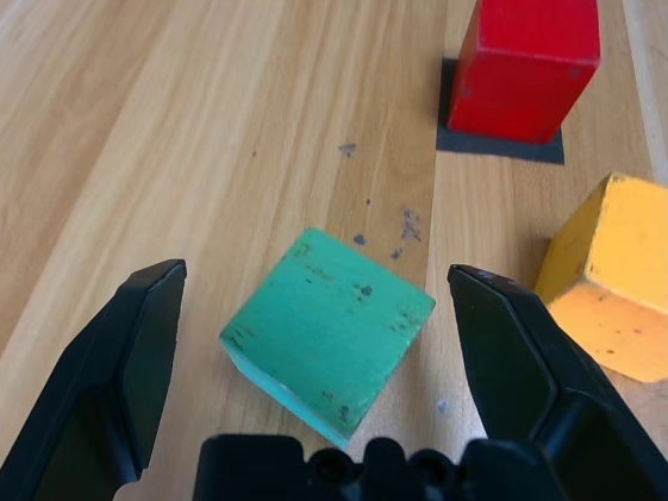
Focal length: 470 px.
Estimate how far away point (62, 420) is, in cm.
6.9
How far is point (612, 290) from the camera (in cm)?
11.8
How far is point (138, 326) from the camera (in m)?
0.09
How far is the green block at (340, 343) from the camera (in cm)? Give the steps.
True size ≈ 4.0 cm
Endpoints: (256, 290), (391, 375)
Apparent size = √((391 − 256)² + (375 − 290)²) = 160 px
Distance = focal length × true size / apparent size = 470 × 4.0 / 160 = 11.8 cm
